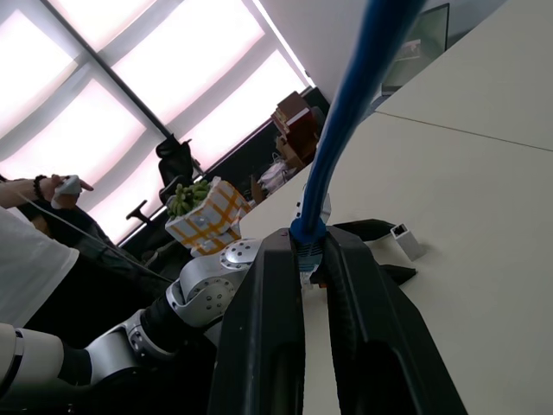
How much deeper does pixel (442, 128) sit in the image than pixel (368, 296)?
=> 45.6 centimeters
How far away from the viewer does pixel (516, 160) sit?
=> 36.6 centimeters
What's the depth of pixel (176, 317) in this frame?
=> 35.5 centimeters
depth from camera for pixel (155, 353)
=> 35.8 centimeters
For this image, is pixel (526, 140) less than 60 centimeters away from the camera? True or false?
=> True
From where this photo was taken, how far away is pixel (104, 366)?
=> 34.2 centimeters
